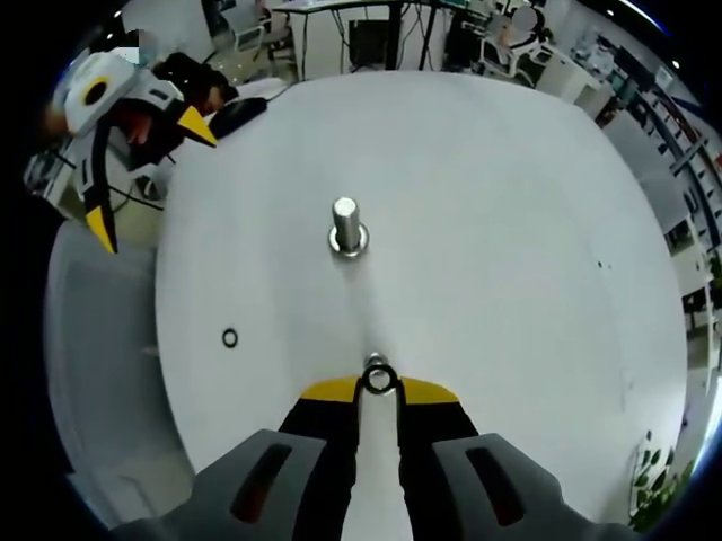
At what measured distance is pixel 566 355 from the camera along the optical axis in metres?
0.191

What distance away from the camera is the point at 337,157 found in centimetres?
26.0

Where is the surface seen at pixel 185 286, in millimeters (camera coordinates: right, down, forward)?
(-202, 13, 208)

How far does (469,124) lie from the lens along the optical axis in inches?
11.60

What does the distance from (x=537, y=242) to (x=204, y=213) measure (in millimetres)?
402

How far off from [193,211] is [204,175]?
0.201 feet

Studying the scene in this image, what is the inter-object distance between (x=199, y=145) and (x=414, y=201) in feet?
1.168

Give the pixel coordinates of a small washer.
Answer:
(380, 378)

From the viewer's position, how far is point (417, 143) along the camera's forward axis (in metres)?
0.272

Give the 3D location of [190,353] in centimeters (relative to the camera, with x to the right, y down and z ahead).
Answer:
(-18.3, 8.1, 18.7)

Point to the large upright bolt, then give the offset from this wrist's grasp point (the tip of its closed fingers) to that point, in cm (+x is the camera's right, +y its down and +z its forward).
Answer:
(346,229), offset (-2.0, -9.5, 4.9)

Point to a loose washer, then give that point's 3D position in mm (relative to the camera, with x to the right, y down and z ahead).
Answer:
(231,336), at (-129, 58, 195)

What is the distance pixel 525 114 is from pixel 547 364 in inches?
18.36

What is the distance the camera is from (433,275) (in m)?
0.217

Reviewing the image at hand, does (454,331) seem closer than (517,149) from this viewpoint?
Yes

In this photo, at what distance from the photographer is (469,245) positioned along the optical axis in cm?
22.8

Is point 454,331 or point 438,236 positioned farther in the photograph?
point 438,236

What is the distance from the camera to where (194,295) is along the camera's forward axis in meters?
0.205

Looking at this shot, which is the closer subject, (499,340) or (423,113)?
(499,340)

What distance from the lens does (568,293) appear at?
0.701 feet
